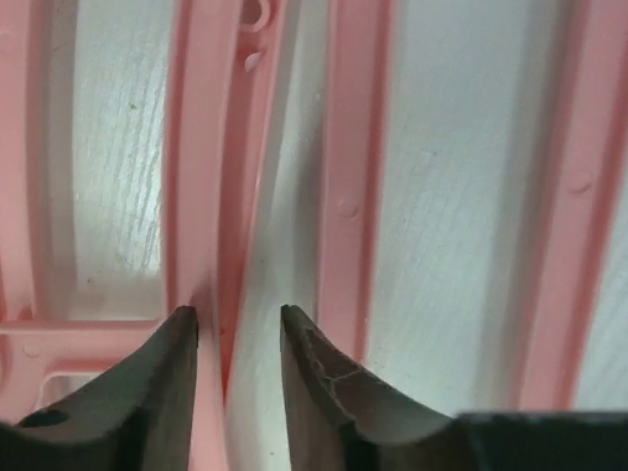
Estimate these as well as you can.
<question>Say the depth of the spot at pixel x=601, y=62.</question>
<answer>13.0 cm</answer>
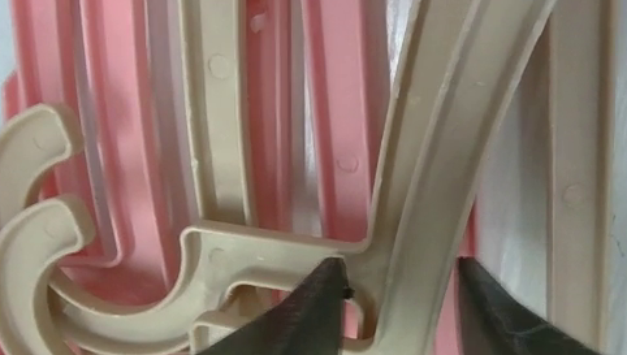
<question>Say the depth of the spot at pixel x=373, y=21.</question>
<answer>14.7 cm</answer>
